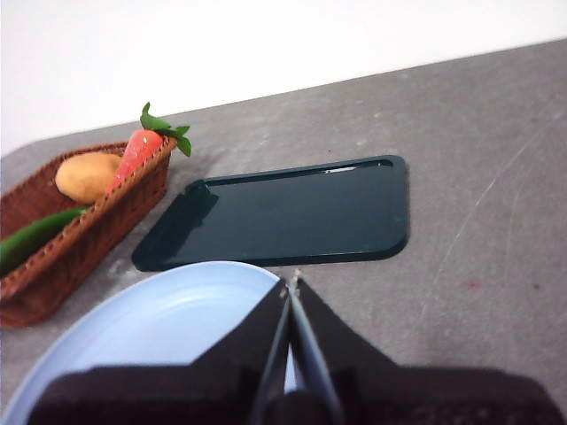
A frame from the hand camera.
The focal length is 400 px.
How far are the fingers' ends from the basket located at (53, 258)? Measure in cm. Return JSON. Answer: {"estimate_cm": 27.8}
